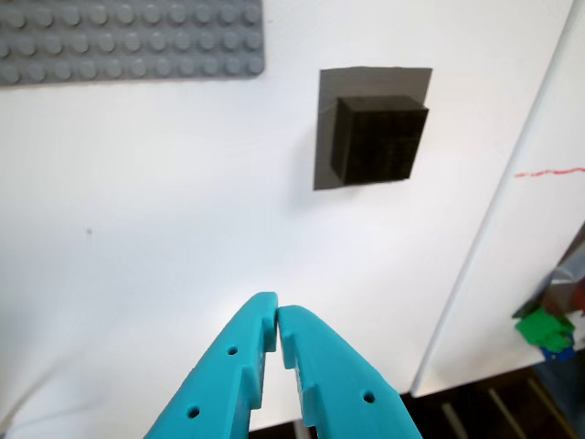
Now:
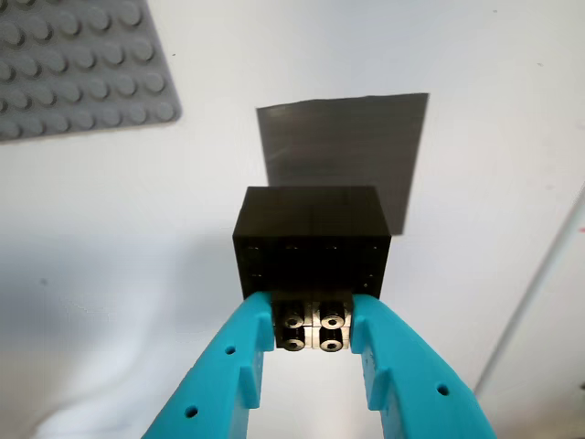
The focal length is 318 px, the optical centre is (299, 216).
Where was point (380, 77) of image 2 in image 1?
[406, 54]
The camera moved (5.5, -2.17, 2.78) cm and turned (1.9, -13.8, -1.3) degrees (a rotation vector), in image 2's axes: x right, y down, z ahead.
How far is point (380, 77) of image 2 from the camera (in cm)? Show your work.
Match in image 1: (406, 54)
Lens distortion: small
Without the rotation = (406, 54) rotated by (-1.9, 13.8, 1.3) degrees = (502, 52)
Disparity in x = 502 - 380 = 122 px
Pixels from centre = 502 - 299 = 203 px
Depth = (focal length × move right - pixels from centre × move ahead) / disparity = (318 × 5.5 - 203 × 2.78) / 122 = (1749 - 564.34) / 122 = 1184.66 / 122 = 9.7 cm
